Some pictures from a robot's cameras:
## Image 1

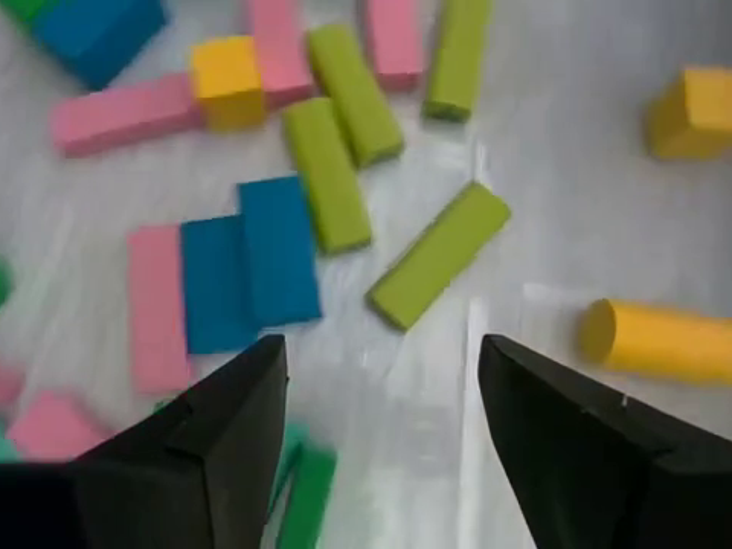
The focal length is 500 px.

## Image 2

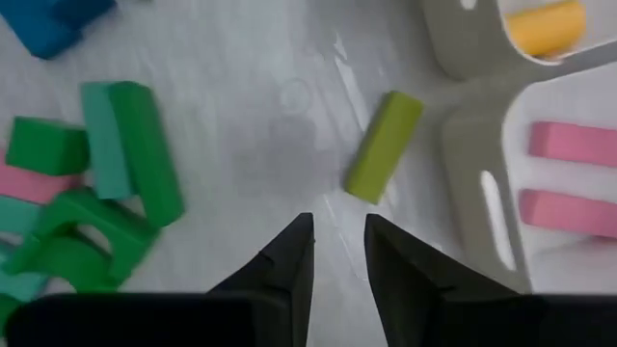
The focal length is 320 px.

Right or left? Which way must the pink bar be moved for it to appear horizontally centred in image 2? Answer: left
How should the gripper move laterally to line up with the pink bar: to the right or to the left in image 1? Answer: left
